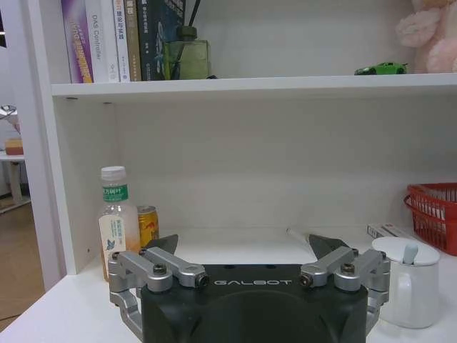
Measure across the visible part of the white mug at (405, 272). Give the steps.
Physical size ≈ 12.1 cm
Edge pixels: (405, 238), (407, 327)
Size in pixels = √((407 − 405)² + (327 − 238)²) = 89 px
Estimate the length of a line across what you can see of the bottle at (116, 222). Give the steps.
Physical size ≈ 6.4 cm
Edge pixels: (99, 224), (138, 220)
Size in pixels = √((138 − 99)² + (224 − 220)²) = 39 px
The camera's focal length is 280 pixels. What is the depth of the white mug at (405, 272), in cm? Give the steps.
Depth = focal length × physical size ÷ size in pixels = 280 × 12.1 ÷ 89 = 38.1 cm
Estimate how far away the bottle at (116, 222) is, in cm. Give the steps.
Depth = focal length × physical size ÷ size in pixels = 280 × 6.4 ÷ 39 = 45.9 cm
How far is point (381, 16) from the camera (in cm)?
63.5
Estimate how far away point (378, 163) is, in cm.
69.9
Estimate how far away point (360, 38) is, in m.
0.65
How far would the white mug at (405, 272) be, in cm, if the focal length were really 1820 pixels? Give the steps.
Depth = focal length × physical size ÷ size in pixels = 1820 × 12.1 ÷ 89 = 247.4 cm
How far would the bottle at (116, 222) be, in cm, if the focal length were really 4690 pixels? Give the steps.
Depth = focal length × physical size ÷ size in pixels = 4690 × 6.4 ÷ 39 = 769.6 cm
